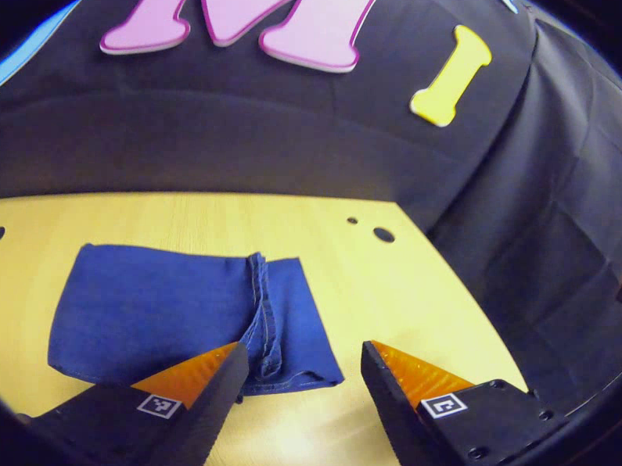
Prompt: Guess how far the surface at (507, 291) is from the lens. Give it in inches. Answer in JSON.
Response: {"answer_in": 19.5}

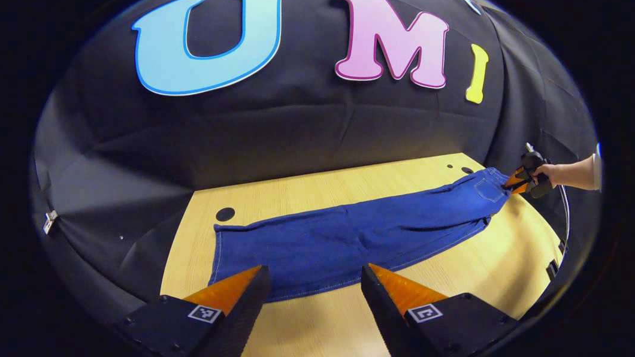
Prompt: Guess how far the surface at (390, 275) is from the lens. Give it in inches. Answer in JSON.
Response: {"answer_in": 4.5}

